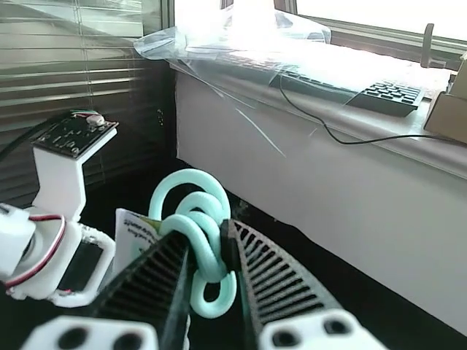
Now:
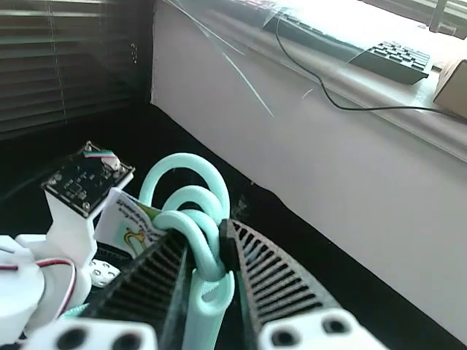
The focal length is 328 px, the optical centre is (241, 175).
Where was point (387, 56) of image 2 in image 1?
[379, 95]
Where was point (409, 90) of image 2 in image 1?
[403, 121]
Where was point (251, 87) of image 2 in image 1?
[264, 134]
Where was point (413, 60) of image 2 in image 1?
[403, 95]
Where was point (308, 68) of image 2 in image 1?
[311, 113]
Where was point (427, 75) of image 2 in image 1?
[416, 107]
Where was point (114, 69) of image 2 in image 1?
[144, 133]
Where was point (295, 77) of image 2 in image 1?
[302, 122]
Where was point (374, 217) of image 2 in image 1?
[393, 240]
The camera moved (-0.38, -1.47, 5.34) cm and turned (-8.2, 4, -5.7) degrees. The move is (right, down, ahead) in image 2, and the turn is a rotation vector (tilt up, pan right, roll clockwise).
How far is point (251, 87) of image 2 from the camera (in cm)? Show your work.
Match in image 1: (264, 134)
Lens distortion: small
With the camera's turn undone = (264, 134) rotated by (8.2, -4, 5.7) degrees = (248, 87)
Disparity in x = 248 - 251 = -3 px, too small to triangulate
Depth ≈ 53.2 cm
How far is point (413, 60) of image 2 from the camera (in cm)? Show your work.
Match in image 1: (403, 95)
Lens distortion: small
With the camera's turn undone = (403, 95) rotated by (8.2, -4, 5.7) degrees = (391, 63)
Disparity in x = 391 - 413 = -22 px
Pixels from centre = 391 - 241 = 150 px
Depth = (focal length × move right - pixels from centre × move ahead) / disparity = (328 × (-0.38) - 150 × 5.34) / (-22) = (-124.64 - 801) / (-22) = -925.64 / (-22) = 42.1 cm
